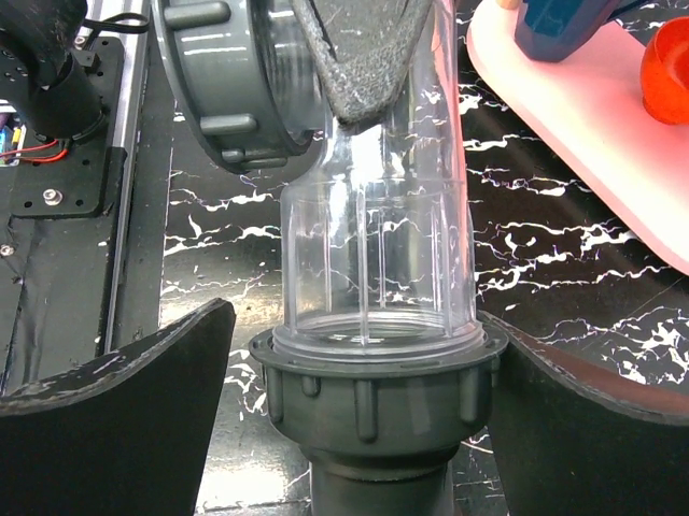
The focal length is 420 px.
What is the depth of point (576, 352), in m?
0.352
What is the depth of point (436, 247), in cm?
9.5
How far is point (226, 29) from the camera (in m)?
0.091
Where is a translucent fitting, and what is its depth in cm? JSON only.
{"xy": [379, 244], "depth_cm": 9.3}
